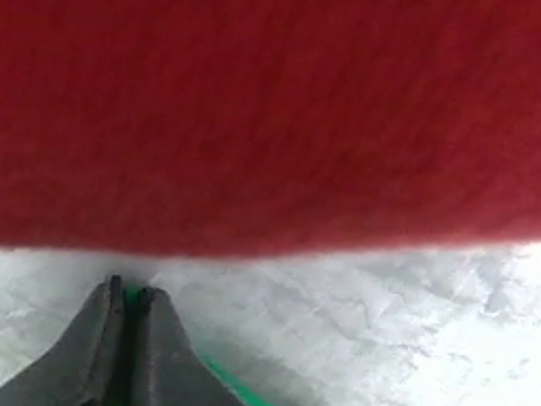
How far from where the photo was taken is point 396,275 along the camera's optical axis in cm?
15.9

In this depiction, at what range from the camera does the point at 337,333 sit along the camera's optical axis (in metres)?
0.163

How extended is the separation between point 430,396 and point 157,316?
0.241ft

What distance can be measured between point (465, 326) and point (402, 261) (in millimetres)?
22

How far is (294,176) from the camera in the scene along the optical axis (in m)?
0.135

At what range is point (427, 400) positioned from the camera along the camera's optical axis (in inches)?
6.89

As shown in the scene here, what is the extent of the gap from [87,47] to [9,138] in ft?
0.069

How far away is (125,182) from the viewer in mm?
134

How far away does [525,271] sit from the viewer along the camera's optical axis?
0.539 feet

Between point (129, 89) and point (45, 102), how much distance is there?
0.013 metres

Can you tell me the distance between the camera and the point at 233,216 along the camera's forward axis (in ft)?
0.464

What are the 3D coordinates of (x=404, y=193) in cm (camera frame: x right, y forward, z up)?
(2.2, 14.0, 0.2)

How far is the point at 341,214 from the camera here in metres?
0.143

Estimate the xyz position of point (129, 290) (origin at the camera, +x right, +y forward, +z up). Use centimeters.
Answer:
(-2.6, 14.9, -1.6)

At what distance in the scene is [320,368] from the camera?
0.166 metres

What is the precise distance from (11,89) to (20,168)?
15 millimetres

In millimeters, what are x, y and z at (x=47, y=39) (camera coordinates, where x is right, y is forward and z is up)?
(-31, 114, 23)
